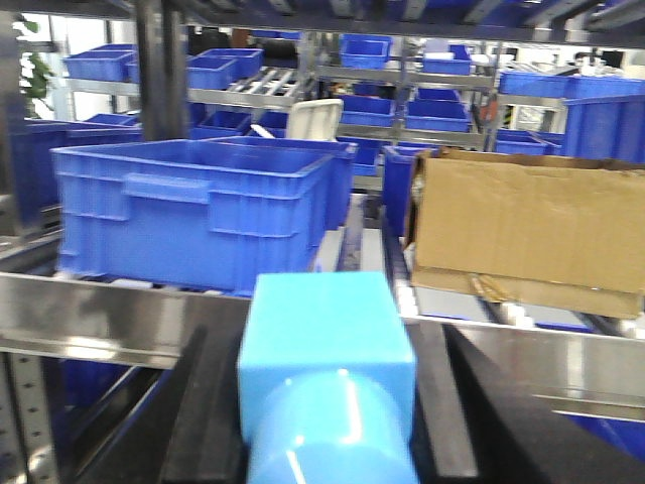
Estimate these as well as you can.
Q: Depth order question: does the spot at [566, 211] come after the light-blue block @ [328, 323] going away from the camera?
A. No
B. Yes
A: B
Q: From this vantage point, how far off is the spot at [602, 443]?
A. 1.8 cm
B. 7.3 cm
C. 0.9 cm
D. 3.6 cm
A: B
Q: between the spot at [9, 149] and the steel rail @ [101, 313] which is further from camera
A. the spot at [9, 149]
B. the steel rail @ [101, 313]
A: A
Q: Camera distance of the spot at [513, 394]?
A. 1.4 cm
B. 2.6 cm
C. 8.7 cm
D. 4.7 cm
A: C
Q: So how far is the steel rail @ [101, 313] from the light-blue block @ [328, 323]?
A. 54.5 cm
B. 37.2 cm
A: A
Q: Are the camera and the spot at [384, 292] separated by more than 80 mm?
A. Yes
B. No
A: A
